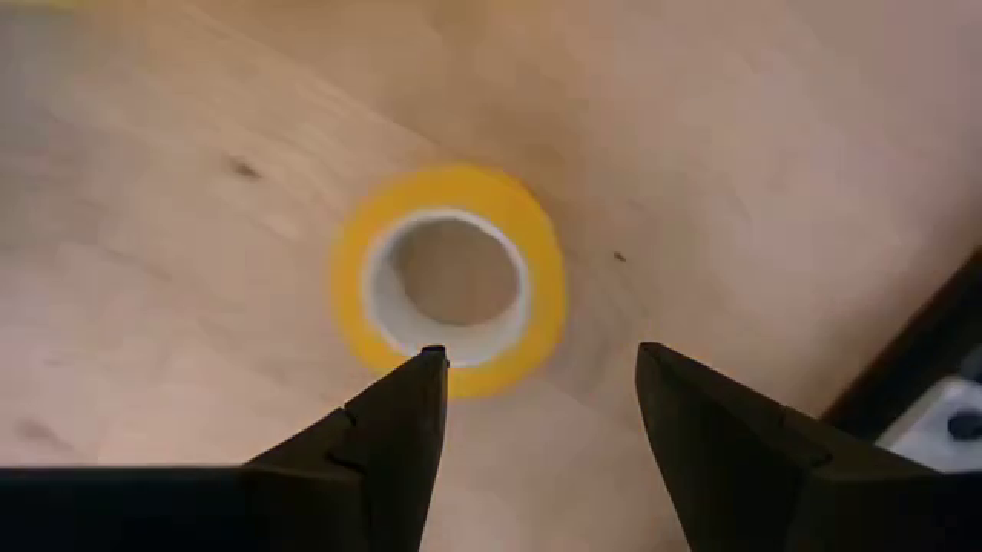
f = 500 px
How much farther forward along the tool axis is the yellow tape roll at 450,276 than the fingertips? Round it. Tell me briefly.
About 5 centimetres.
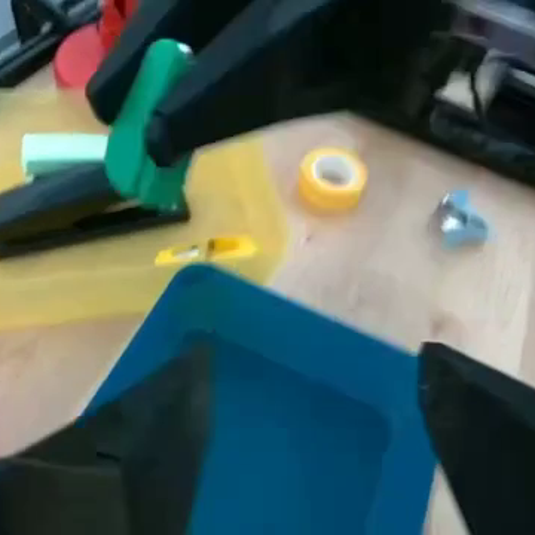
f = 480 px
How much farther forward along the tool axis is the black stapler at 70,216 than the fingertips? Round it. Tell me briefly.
About 25 centimetres.
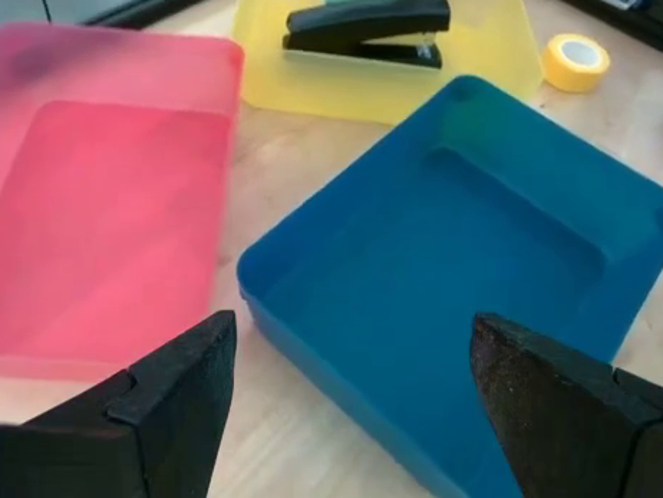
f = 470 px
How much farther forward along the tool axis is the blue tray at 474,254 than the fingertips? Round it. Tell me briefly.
About 23 centimetres.
